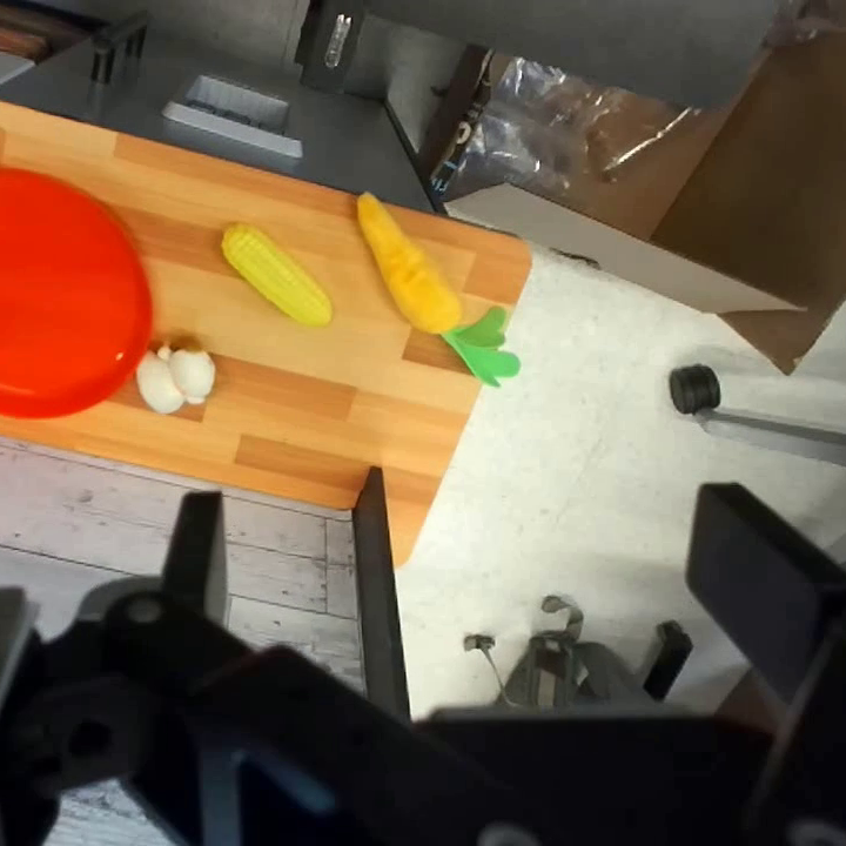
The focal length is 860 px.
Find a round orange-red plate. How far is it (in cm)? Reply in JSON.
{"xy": [15, 290], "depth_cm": 60.1}
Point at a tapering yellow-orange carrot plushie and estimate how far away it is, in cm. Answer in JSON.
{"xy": [407, 273], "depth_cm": 56.7}
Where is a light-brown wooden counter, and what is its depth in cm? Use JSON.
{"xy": [317, 390], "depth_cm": 63.9}
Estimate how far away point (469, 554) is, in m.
1.377
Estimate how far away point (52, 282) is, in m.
0.597
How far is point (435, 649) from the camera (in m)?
1.486
